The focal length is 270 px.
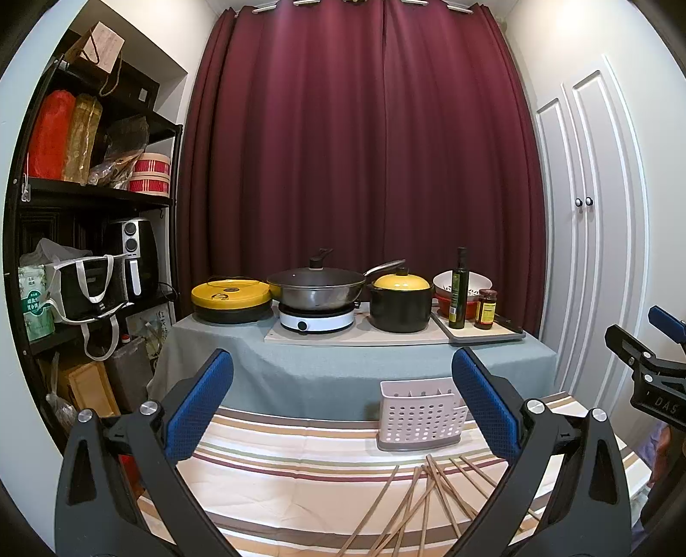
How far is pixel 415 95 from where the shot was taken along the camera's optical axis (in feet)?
3.220

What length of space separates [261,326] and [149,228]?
1.951ft

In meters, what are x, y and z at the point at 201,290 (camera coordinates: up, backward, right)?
(-0.043, -0.833, -0.492)

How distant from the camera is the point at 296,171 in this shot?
1140mm

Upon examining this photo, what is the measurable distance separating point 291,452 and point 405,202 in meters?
1.019

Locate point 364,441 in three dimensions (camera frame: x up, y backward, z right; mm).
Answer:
(-356, -499, 46)

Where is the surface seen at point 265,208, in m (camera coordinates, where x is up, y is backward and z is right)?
(0.314, -1.122, -0.346)

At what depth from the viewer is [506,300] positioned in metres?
1.088

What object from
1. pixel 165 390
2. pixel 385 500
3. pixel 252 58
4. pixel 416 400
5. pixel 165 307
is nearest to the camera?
pixel 385 500

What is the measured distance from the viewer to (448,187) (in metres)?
1.106

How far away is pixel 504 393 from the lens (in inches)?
3.02

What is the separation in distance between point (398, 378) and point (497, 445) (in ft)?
2.152

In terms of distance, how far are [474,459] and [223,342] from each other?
0.720 m

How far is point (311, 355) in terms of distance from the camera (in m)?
0.728

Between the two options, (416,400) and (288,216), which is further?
(288,216)

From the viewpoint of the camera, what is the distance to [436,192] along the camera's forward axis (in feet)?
3.601

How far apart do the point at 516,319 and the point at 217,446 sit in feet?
3.989

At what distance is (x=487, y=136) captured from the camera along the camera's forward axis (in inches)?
39.82

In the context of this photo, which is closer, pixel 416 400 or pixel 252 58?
pixel 416 400

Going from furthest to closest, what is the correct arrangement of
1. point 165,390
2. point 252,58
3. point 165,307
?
point 252,58, point 165,307, point 165,390

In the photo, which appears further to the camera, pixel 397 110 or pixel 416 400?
pixel 397 110

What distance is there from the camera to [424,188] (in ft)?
3.552

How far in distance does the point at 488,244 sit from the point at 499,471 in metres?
1.005
